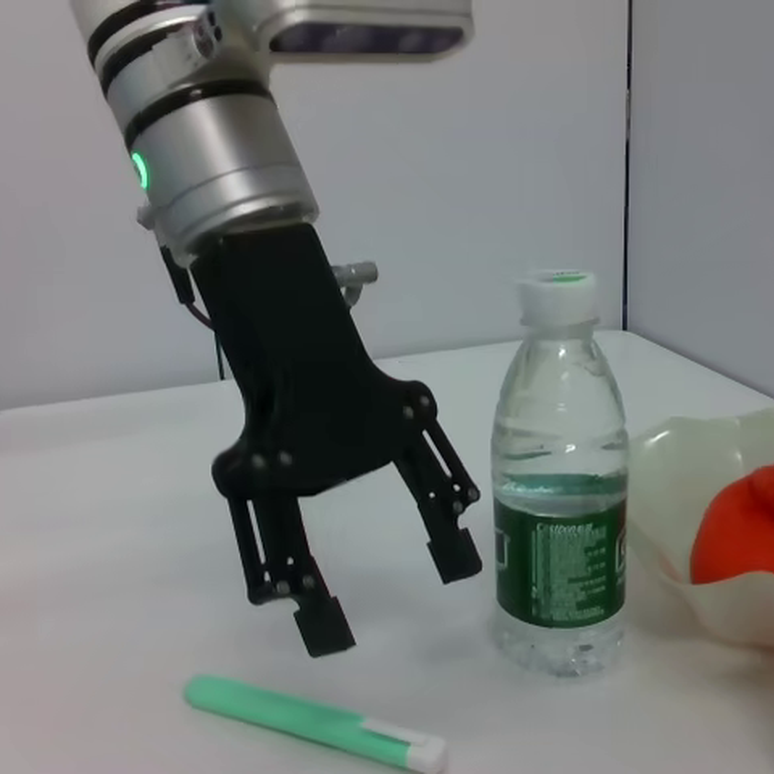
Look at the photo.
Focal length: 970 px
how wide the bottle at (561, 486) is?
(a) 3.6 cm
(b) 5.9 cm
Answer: b
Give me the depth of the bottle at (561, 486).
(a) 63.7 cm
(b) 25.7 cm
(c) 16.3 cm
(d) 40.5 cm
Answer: d
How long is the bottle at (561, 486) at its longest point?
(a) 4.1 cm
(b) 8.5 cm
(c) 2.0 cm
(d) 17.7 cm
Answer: d
